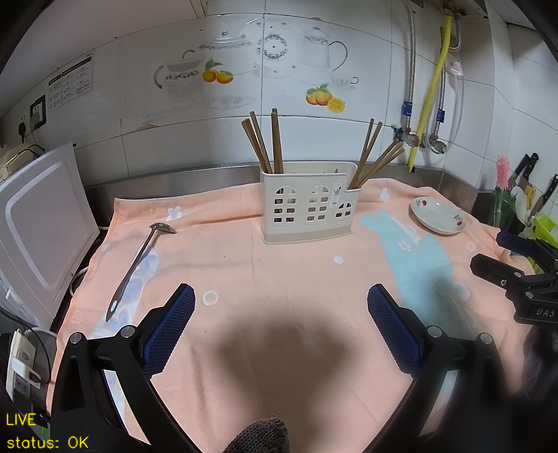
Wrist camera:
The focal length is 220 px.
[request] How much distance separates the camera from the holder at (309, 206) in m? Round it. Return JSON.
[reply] {"result_m": 0.38}
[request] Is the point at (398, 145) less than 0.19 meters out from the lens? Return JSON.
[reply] {"result": false}
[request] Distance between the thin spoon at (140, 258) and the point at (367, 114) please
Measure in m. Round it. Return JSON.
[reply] {"result_m": 0.61}
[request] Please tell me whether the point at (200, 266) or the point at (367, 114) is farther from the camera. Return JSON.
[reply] {"result": "point at (367, 114)"}
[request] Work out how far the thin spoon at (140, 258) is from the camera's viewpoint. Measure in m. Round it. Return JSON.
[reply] {"result_m": 0.34}
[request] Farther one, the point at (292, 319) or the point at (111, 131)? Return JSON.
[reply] {"result": "point at (111, 131)"}
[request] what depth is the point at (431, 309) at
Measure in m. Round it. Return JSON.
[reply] {"result_m": 0.28}
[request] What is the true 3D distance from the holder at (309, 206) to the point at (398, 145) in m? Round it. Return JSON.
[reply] {"result_m": 0.20}
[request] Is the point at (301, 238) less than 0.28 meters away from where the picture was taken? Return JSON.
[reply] {"result": false}
